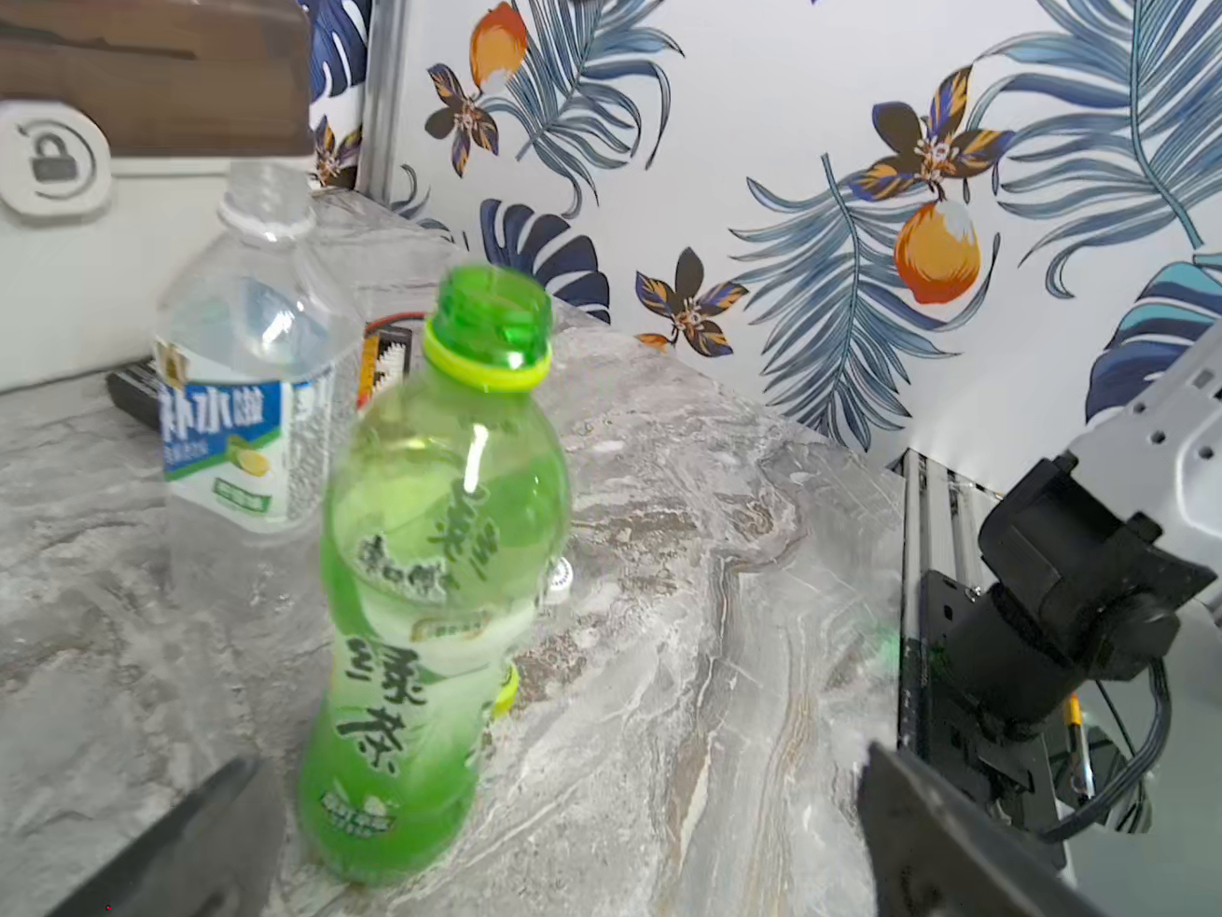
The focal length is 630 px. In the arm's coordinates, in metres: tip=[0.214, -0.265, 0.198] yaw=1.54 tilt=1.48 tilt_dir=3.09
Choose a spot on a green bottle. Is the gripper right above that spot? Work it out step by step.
Green bottle: pixel (449, 493)
Where the gripper would land: below the picture
Offset right in the picture ≈ -0.030 m
Offset up in the picture ≈ 0.073 m
Picture right, in the arm's axes = (cos(yaw), sin(yaw)) = (cos(1.54), sin(1.54)) = (0.031, 1.000)
Picture up, in the arm's axes = (-sin(yaw), cos(yaw)) = (-1.000, 0.031)
Move = offset right × picture right + offset up × picture up = -0.030 × (0.031, 1.000) + 0.073 × (-1.000, 0.031) = (-0.074, -0.028) m
Goal = tip + move = (0.214, -0.265) + (-0.074, -0.028) = (0.140, -0.293) m
Length of the move = √((-0.074)² + (-0.028)²) = 0.079 m
Lined up (within 0.02 m)? 0.079 ≥ 0.02, so no
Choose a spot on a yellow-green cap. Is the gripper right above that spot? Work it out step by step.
Yellow-green cap: pixel (492, 313)
Where the gripper would land: below the picture
Offset right in the picture ≈ -0.030 m
Offset up in the picture ≈ 0.091 m
Picture right, in the arm's axes = (cos(yaw), sin(yaw)) = (cos(1.54), sin(1.54)) = (0.031, 1.000)
Picture up, in the arm's axes = (-sin(yaw), cos(yaw)) = (-1.000, 0.031)
Move = offset right × picture right + offset up × picture up = -0.030 × (0.031, 1.000) + 0.091 × (-1.000, 0.031) = (-0.092, -0.027) m
Goal = tip + move = (0.214, -0.265) + (-0.092, -0.027) = (0.122, -0.292) m
Length of the move = √((-0.092)² + (-0.027)²) = 0.096 m
Lined up (within 0.02 m)? 0.096 ≥ 0.02, so no
